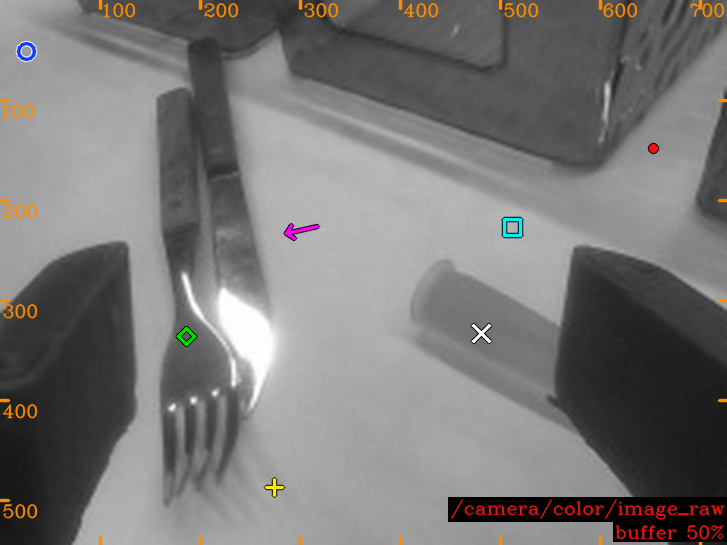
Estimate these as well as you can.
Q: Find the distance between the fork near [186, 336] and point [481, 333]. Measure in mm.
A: It's about 87 millimeters.
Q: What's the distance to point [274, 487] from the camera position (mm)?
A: Close to 178 millimeters.
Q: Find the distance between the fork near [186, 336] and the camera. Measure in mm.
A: Looks like 206 millimeters.
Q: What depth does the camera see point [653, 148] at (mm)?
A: I'd say 248 millimeters.
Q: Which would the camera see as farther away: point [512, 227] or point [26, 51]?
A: Point [26, 51], by depth.
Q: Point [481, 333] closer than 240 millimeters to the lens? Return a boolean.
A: True
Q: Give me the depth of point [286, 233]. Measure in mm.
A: Maybe 242 millimeters.
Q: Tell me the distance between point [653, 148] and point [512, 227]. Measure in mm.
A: Estimated: 62 millimeters.
